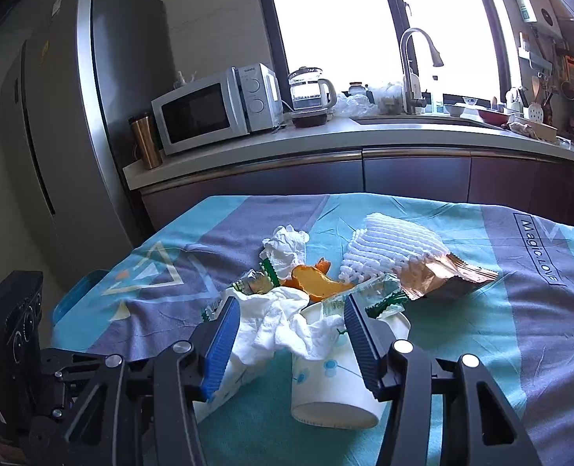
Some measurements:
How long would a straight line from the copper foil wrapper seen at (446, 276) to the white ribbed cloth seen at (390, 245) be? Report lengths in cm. ~6.7 cm
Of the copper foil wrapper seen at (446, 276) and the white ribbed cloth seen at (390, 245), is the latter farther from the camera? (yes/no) Yes
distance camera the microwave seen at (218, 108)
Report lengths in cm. ~72.9 cm
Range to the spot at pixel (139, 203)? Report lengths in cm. ~77.1 cm
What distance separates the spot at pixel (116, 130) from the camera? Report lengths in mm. ~637 mm
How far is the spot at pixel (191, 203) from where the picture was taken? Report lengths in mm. ~720 mm
